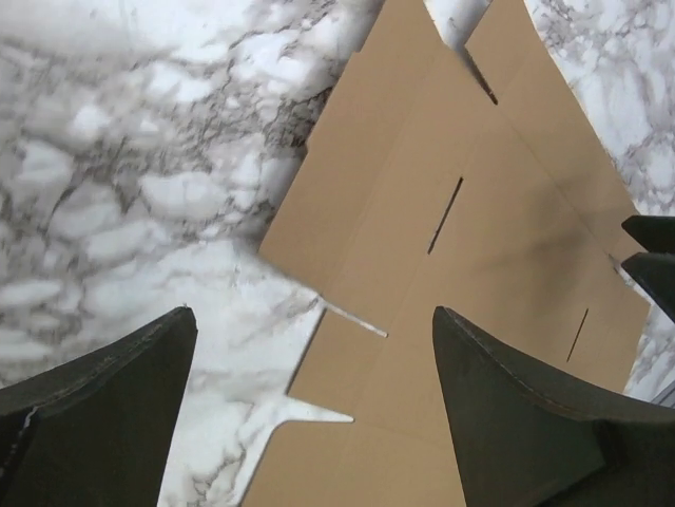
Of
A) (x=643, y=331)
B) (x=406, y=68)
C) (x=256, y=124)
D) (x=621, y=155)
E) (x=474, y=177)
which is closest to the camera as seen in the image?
(x=256, y=124)

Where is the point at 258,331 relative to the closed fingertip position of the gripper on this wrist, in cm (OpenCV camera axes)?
(-3.4, 2.1, 9.4)

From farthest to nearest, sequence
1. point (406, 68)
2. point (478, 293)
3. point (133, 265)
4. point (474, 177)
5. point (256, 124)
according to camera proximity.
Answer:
point (478, 293)
point (474, 177)
point (406, 68)
point (256, 124)
point (133, 265)

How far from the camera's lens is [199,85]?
0.681 ft

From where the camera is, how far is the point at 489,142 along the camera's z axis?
0.332 metres

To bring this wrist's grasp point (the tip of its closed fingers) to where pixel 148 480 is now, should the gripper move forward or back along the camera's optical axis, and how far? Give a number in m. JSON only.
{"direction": "back", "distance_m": 0.039}

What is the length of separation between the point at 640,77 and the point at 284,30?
1.422ft

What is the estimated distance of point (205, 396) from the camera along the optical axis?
22.9 centimetres

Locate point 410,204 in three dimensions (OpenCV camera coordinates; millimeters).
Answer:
(47, -32, 297)

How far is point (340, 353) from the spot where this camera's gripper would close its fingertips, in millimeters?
137

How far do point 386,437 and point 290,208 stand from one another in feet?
0.599

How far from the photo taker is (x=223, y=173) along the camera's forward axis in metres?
0.219

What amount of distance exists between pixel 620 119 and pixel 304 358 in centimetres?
41.9

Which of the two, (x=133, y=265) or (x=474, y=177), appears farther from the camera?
(x=474, y=177)

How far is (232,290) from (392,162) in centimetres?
12.4

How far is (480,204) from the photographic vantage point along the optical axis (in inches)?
13.33

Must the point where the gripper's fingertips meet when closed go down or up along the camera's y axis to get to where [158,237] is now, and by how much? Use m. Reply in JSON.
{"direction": "up", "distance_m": 0.028}

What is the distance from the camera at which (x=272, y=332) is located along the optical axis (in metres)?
0.248

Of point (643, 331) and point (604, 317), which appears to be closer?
point (604, 317)

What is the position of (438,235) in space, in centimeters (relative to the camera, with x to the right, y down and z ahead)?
(7.0, -1.3, 31.8)

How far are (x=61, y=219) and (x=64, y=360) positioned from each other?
0.194 feet

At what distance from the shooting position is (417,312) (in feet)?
1.036

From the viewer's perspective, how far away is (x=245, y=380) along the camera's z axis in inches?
9.53

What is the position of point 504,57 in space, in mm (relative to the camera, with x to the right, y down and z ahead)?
(117, -137, 319)

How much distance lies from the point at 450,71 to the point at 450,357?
228 millimetres

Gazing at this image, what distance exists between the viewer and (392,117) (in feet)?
0.889

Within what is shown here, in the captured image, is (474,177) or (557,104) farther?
(557,104)
